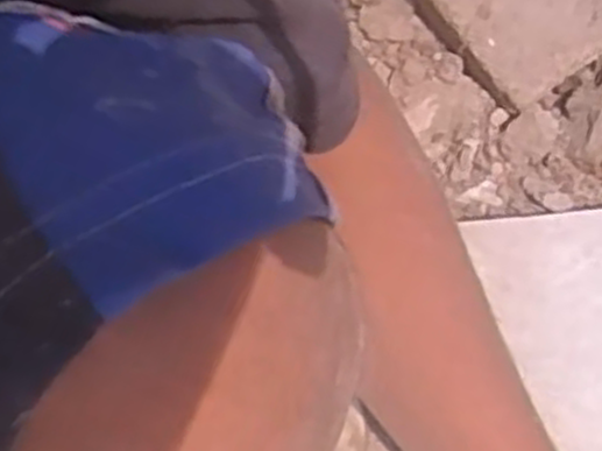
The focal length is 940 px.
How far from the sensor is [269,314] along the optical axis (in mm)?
172

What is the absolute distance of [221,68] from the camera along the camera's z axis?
206mm

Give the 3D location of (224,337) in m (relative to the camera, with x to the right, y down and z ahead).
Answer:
(-0.013, 0.019, 0.166)

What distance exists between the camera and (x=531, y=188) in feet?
1.89

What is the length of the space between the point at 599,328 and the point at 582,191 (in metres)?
0.09

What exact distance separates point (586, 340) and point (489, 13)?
0.675ft

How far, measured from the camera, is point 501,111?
58.2cm

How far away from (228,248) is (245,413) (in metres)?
0.03

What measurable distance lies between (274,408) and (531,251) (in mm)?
385

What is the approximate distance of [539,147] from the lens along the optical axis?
0.57 metres

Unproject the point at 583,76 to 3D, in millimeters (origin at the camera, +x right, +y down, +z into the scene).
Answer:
(184, -97, 589)

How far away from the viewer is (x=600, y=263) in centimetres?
53.3

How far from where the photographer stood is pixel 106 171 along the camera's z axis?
16.2 cm

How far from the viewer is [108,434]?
0.16m

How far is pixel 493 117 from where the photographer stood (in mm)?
584

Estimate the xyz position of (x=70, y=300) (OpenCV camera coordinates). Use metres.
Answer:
(-0.033, 0.011, 0.143)

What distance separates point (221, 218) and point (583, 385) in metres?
0.41
